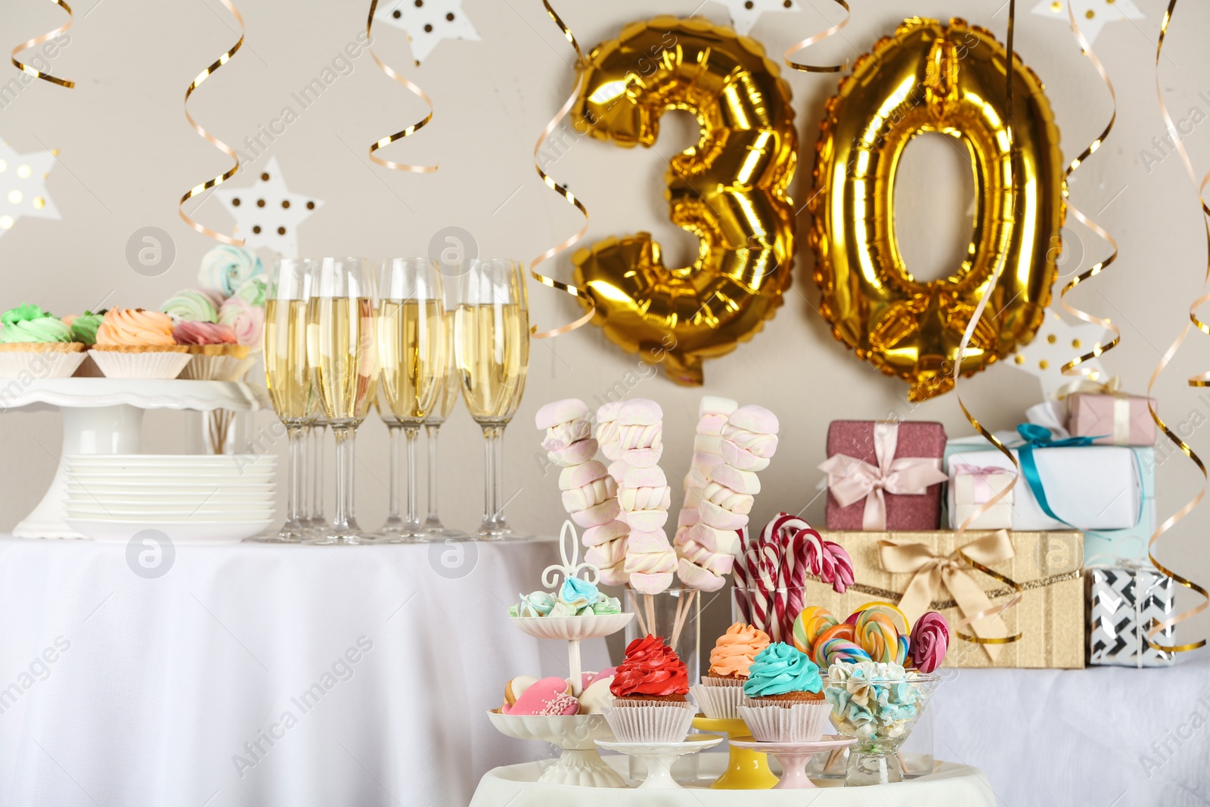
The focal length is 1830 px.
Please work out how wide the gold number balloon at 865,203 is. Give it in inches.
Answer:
About 10in, judging by the image.
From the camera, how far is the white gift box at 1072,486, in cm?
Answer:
The camera is 161cm from the white gift box at 1072,486.
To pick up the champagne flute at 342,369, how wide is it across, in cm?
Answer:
5cm wide.
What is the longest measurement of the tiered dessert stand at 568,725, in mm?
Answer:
Roughly 177mm.
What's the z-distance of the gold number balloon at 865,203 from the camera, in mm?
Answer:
I'd say 1849mm.
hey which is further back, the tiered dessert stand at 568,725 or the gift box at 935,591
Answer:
The gift box.
